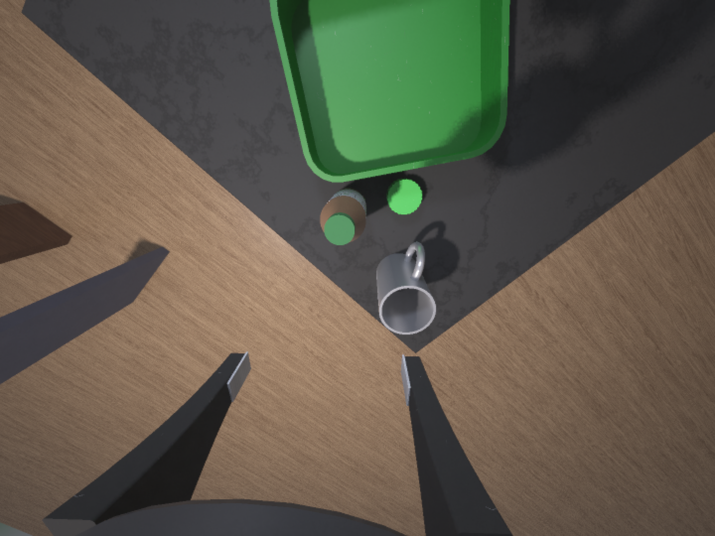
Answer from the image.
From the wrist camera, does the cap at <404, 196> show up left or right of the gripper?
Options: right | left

right

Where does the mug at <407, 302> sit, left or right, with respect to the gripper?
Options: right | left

right

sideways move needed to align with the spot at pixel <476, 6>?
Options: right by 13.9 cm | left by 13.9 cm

right by 13.9 cm

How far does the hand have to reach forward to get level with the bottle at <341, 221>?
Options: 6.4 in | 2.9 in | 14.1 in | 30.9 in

6.4 in

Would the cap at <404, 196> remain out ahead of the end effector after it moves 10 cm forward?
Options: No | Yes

Yes

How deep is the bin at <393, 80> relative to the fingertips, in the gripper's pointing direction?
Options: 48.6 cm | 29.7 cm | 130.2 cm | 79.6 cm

29.7 cm

